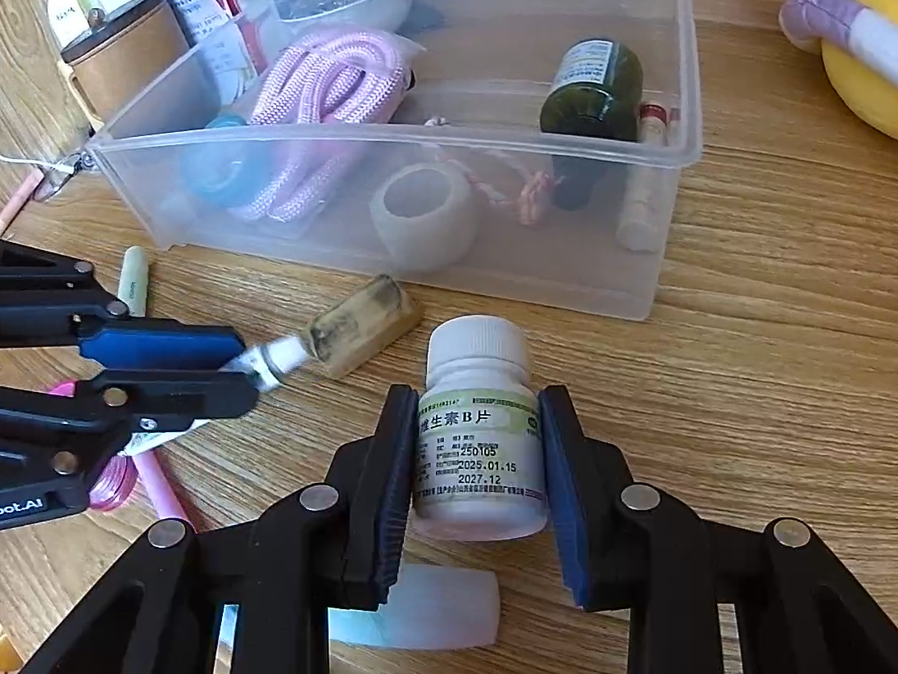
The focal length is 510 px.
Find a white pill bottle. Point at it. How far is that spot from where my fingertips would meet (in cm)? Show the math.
Where the fingertips would meet: pixel (477, 418), depth ≈ 12.9 cm
White pill bottle: pixel (480, 479), depth ≈ 9.4 cm
Forward = object depth - fingertip depth = 9.4 - 12.9 = -3.5 cm
Right of the fingertips ≈ 0.0 cm
Down from the fingertips ≈ 0.3 cm
Distance = √(forward² + right² + down²) = √((-3.5)² + 0.0² + 0.3²) = 3.5 cm
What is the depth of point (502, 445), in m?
0.10
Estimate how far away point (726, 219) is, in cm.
18.7
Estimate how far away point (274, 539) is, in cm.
6.7
